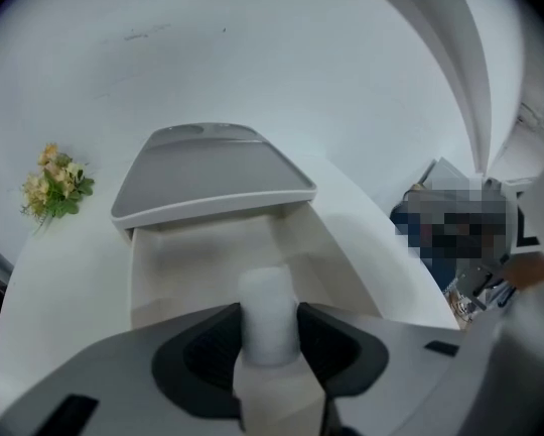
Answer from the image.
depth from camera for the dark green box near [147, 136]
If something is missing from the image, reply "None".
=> None
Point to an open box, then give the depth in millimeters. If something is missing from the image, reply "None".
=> [157, 266], 124 mm
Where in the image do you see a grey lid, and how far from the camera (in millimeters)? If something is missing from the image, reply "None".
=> [212, 171], 149 mm
